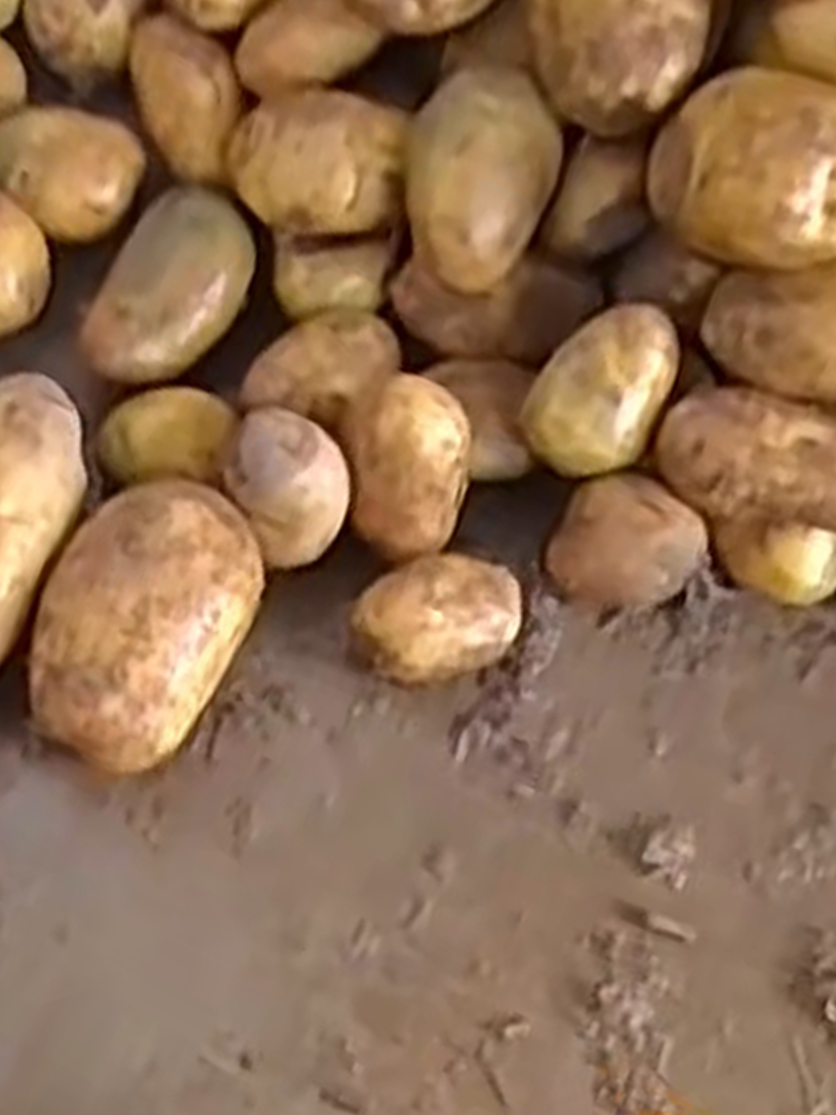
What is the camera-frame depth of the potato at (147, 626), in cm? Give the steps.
Opposite edges: (215, 489), (72, 751)
Real size parallel to the image plane ≈ 12.5 cm
Size in pixels = sqrt((215 - 72)^2 + (751 - 489)^2) = 298 px
Focal length ≈ 1570 px
Depth = focal length * real size / size in pixels = 1570 * 12.5 / 298 = 65.9 cm
